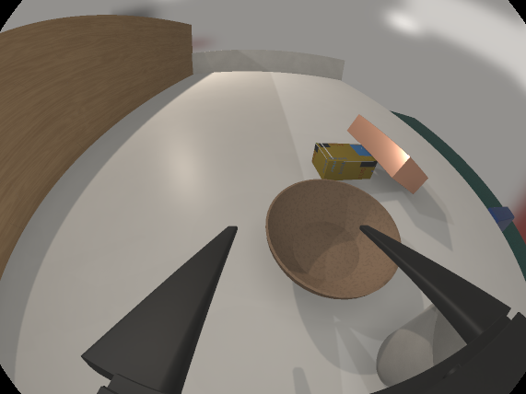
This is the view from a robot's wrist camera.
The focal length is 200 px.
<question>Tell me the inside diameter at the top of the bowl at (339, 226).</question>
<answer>13.3 cm.</answer>
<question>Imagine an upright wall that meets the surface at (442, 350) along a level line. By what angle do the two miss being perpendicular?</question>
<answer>80 deg.</answer>
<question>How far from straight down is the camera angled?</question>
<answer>46 deg.</answer>
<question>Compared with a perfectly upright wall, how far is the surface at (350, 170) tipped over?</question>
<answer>0 deg.</answer>
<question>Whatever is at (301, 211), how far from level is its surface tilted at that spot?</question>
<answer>44 deg.</answer>
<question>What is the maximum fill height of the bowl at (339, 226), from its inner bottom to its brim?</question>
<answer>4.0 cm.</answer>
